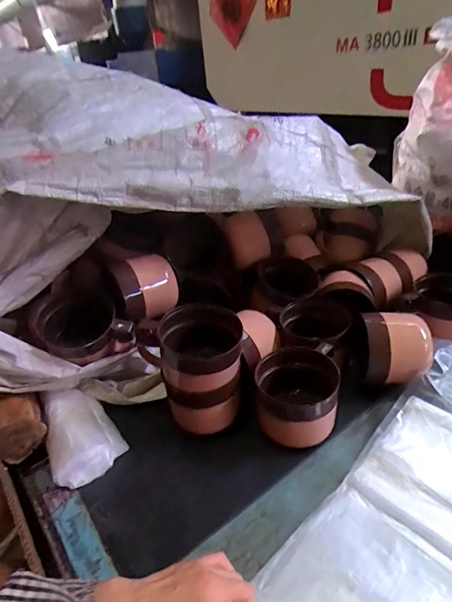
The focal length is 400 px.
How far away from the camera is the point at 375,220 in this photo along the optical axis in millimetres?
831

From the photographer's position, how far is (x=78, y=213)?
554mm

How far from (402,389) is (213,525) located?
31.1cm

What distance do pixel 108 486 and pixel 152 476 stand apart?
57mm

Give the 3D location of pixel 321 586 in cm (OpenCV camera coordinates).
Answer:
(9.5, 28.3, 39.7)

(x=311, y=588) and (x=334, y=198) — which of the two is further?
(x=334, y=198)

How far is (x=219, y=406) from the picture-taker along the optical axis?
532mm

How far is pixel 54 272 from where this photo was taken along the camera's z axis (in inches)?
23.32

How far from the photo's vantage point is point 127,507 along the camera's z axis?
0.485 m

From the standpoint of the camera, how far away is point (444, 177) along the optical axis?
2.452ft

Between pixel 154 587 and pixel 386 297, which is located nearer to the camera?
pixel 154 587

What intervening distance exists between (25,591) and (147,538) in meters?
0.145

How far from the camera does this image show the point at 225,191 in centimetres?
57.5

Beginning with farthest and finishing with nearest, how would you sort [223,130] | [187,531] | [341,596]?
[223,130], [187,531], [341,596]

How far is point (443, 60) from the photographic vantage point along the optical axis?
70.7cm

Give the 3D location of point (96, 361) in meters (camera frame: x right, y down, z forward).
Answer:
(-0.191, 0.090, 0.595)

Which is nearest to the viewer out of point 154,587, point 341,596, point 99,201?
point 154,587

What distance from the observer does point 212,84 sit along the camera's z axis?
2046mm

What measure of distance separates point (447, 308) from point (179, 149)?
1.588 feet

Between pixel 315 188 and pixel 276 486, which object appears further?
pixel 315 188

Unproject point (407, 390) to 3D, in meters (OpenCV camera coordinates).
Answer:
(0.252, 0.125, 0.558)

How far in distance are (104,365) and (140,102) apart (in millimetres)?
573

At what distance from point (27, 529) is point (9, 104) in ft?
2.244
